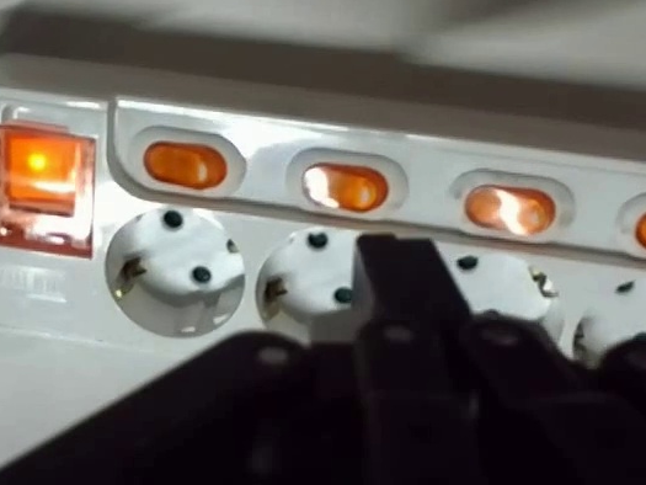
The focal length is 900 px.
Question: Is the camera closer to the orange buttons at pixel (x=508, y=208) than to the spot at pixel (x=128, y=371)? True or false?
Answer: True

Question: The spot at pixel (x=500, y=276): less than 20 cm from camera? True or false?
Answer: False

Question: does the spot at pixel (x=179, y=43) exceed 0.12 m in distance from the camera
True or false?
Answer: True

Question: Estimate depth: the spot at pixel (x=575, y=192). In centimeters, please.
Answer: 23.4

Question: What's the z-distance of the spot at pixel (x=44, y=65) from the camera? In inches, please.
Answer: 9.7

